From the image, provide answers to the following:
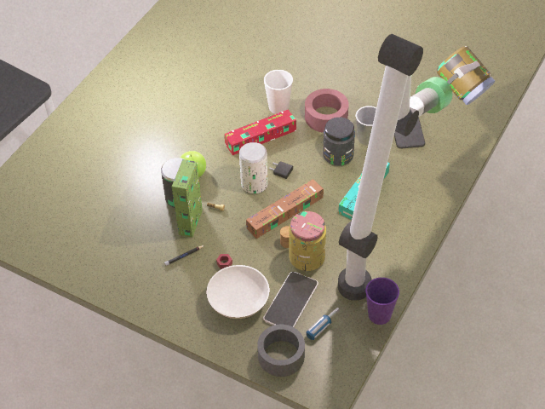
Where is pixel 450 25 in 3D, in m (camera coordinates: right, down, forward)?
(0.504, -0.507, 2.837)

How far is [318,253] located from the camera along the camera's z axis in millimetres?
2261

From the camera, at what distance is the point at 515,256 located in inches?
131.71

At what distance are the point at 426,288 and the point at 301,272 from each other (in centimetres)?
106.5

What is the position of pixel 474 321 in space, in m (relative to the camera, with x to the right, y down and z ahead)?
(0.646, 0.374, 3.188)

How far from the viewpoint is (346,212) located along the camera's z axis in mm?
2393

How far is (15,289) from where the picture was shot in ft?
10.817

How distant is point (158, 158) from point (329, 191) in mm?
444

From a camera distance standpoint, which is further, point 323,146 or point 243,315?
point 323,146

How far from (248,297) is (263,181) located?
0.319m

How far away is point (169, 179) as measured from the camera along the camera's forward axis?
7.709 ft

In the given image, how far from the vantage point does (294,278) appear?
2.286m

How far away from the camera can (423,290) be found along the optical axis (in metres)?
3.265

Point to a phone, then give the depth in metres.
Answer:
(290, 300), 2.248 metres

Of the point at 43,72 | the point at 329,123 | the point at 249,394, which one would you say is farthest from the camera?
the point at 43,72

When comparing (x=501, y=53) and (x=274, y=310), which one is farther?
(x=501, y=53)

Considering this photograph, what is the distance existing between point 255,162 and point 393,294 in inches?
18.17

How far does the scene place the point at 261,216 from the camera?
7.769ft
